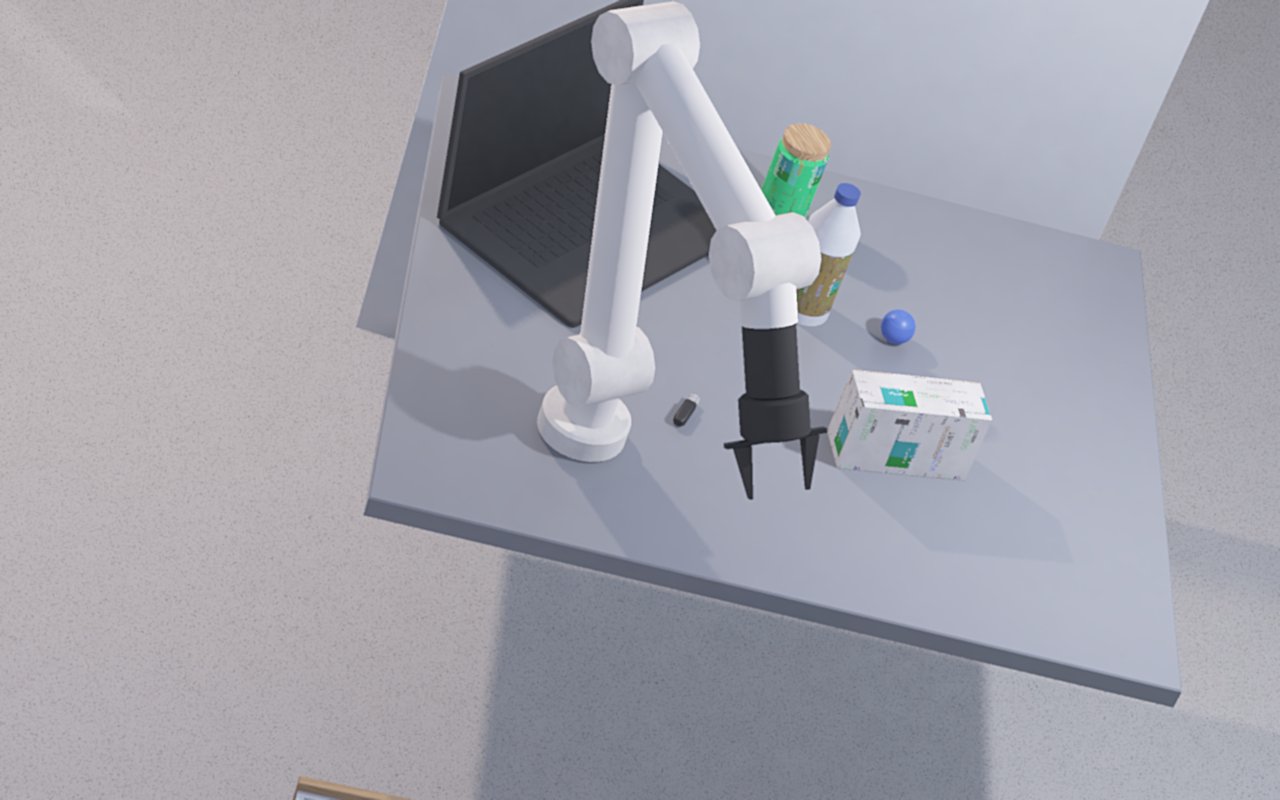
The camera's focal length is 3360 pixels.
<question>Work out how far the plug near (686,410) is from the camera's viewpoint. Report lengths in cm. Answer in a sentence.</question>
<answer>Looking through the camera, the plug near (686,410) is about 393 centimetres away.</answer>
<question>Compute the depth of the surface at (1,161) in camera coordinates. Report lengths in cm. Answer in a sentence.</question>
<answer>The distance between the camera and the surface at (1,161) comes out to 497 centimetres.</answer>
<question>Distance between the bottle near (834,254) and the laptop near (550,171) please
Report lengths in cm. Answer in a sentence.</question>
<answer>The distance from the bottle near (834,254) to the laptop near (550,171) is 39 centimetres.</answer>
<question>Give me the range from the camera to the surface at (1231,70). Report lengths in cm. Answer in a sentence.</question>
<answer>Looking through the camera, the surface at (1231,70) is about 608 centimetres away.</answer>
